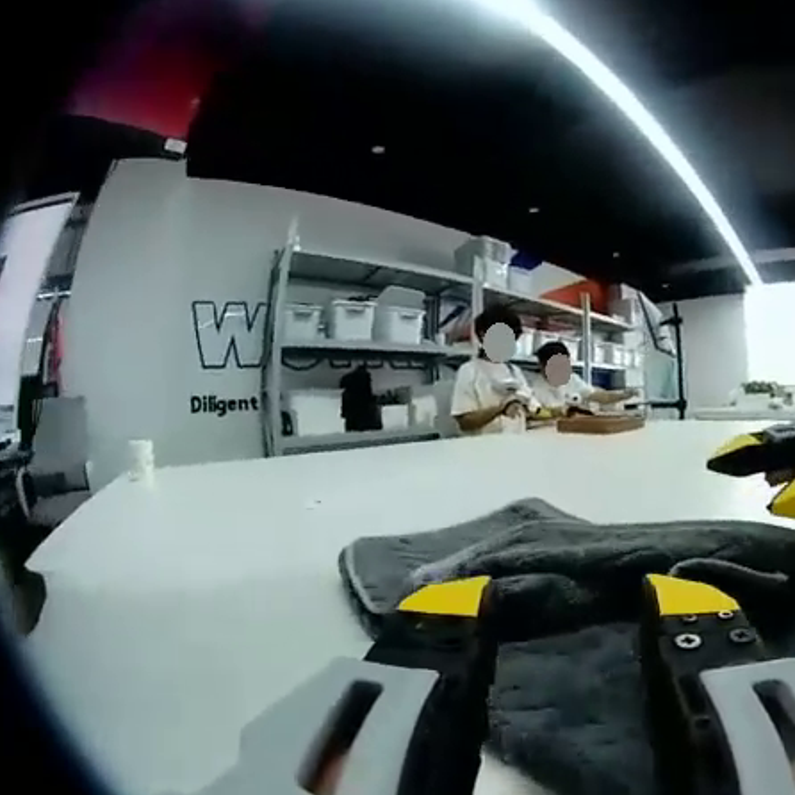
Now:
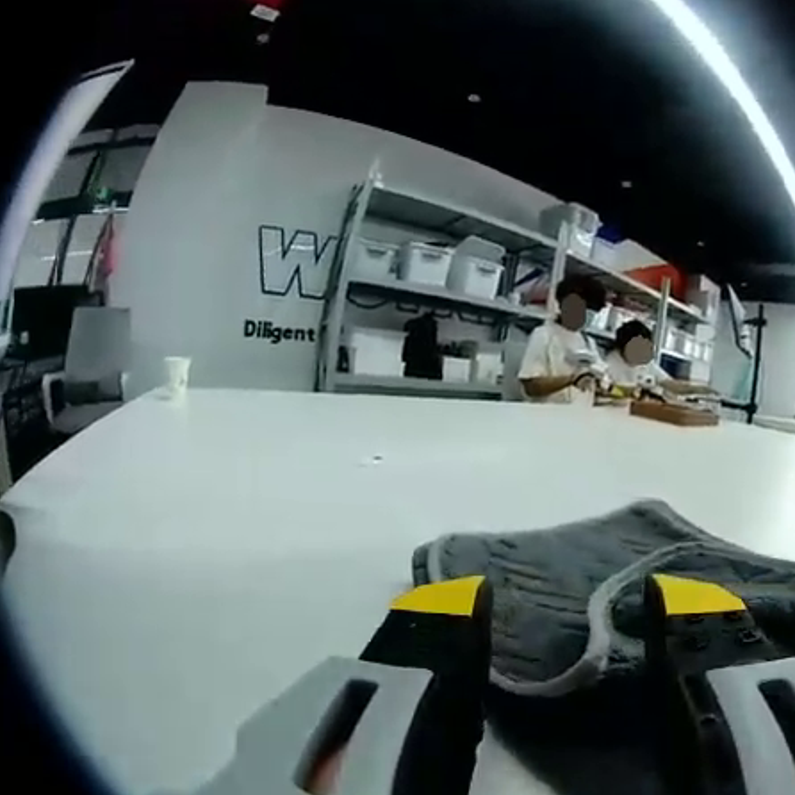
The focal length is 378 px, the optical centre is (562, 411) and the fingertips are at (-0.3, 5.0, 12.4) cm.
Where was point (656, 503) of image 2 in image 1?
[531, 500]
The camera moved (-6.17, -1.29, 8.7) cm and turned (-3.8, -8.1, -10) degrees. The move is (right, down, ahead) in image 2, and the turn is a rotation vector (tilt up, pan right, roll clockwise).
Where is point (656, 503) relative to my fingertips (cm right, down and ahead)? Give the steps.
Same point in image 1: (531, 500)
Lens distortion: too large to triangulate
Depth by eye: about 31.1 cm
Right of the camera: about 8.1 cm
Down from the camera: about 7.9 cm
From the fingertips = (right, down, depth) - fingertips = (8.1, 7.9, 31.1) - (-0.3, 5.0, 12.4) = (8.4, 2.9, 18.7) cm
Between the fingers? no
